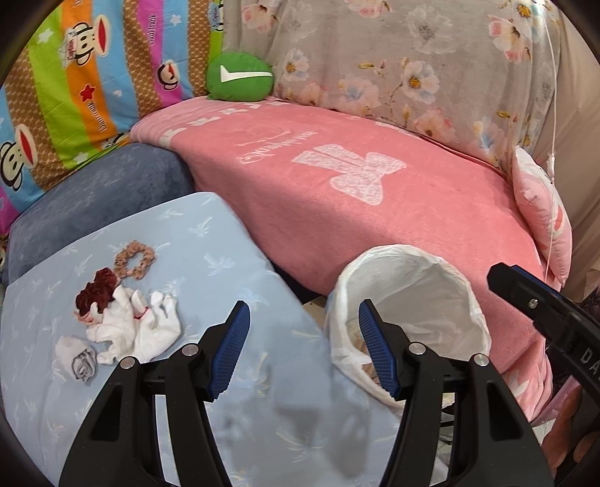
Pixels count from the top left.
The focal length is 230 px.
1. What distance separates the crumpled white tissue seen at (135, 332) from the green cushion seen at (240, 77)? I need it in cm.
Approximately 115.4 centimetres
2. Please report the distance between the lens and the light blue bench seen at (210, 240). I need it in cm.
Approximately 35.5 centimetres
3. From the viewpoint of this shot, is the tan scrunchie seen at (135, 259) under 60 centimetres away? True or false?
True
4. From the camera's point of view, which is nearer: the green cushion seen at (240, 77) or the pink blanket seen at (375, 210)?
The pink blanket
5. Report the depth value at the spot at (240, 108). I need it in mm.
Approximately 803 millimetres
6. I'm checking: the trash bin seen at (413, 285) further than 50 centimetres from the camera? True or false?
False
